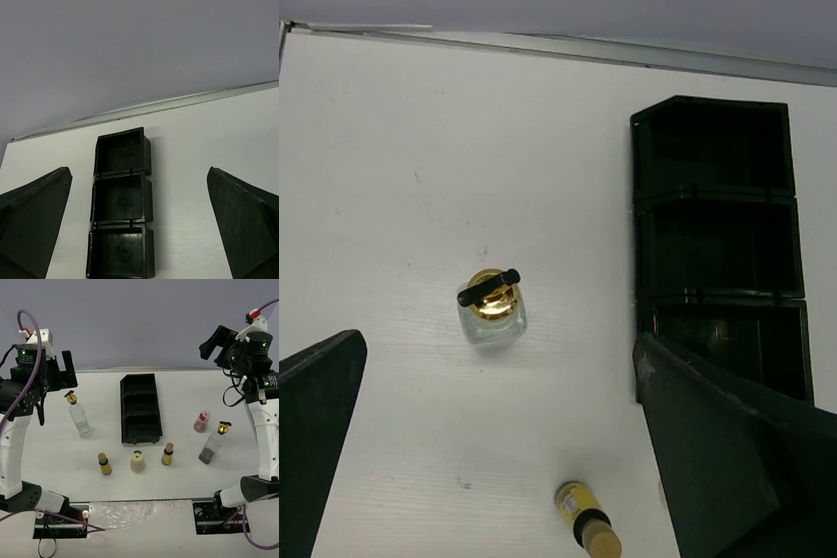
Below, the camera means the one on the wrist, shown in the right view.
Say how far the tool tip is from the amber bottle at pixel (587, 520). In cm, please. 33
